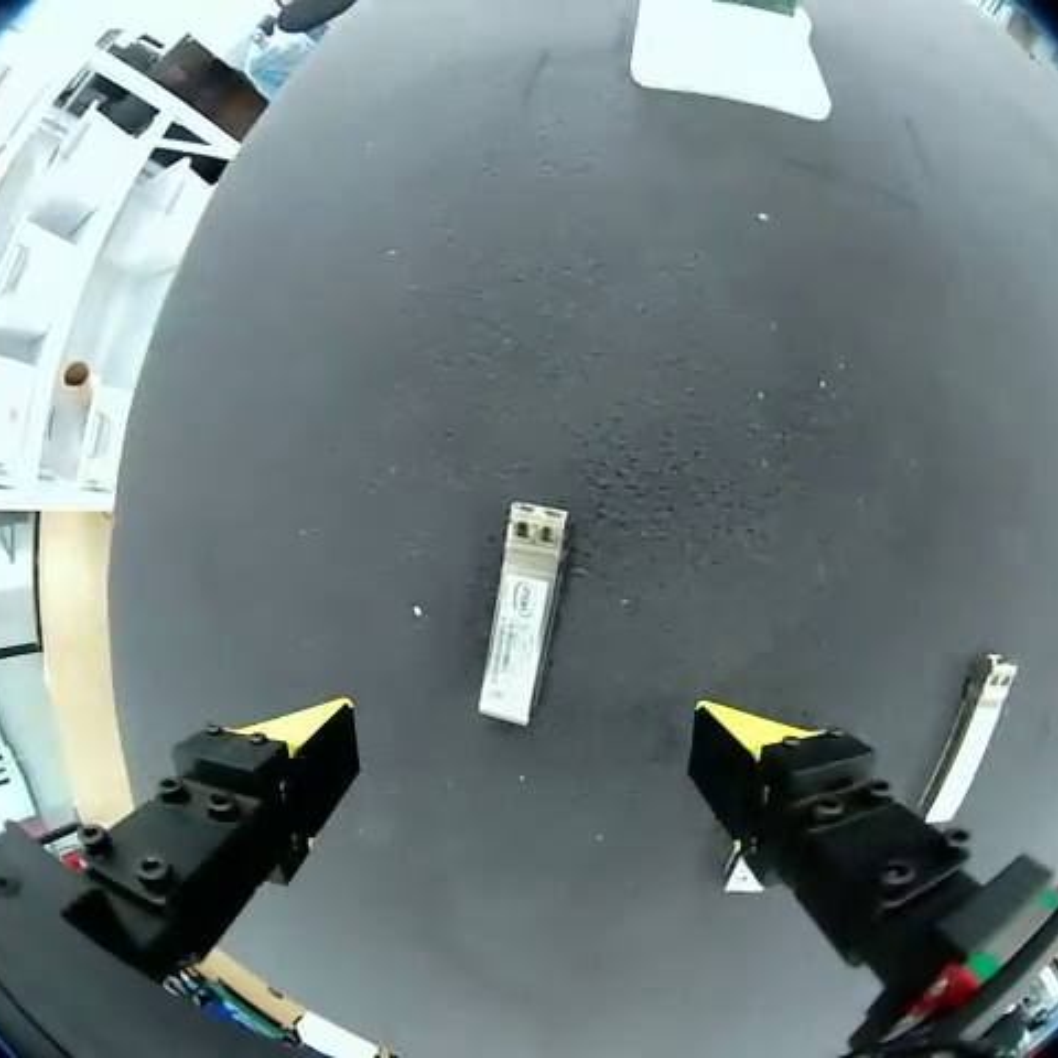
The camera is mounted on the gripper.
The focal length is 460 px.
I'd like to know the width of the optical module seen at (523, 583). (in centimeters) 1.5 centimeters
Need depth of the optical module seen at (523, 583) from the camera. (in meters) 0.116 meters
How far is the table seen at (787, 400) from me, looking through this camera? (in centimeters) 10.5 centimeters
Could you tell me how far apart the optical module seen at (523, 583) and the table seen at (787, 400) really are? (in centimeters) 8.6 centimeters
